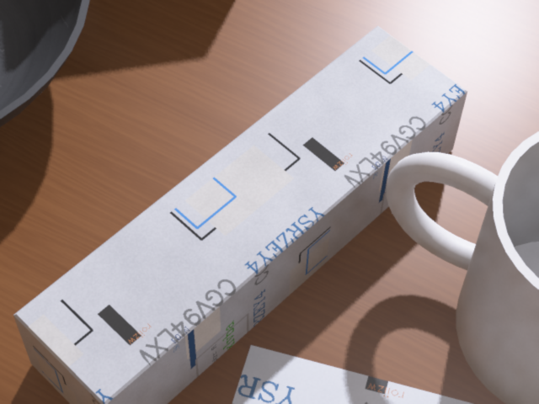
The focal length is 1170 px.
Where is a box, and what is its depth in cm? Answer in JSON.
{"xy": [240, 230], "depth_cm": 40.3}
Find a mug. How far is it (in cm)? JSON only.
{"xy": [493, 265], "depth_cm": 36.9}
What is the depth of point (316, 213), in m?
0.407
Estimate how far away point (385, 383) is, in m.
0.415
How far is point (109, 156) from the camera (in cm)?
46.7
